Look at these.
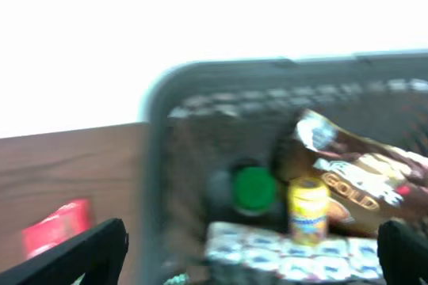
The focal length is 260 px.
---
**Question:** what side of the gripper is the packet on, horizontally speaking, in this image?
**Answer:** right

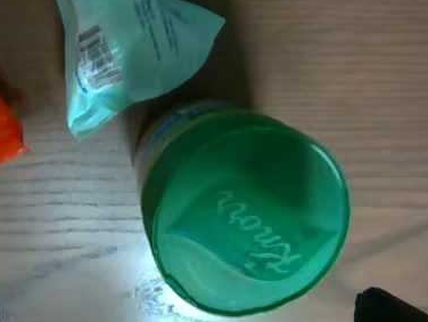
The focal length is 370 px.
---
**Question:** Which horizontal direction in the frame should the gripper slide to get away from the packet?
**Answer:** right

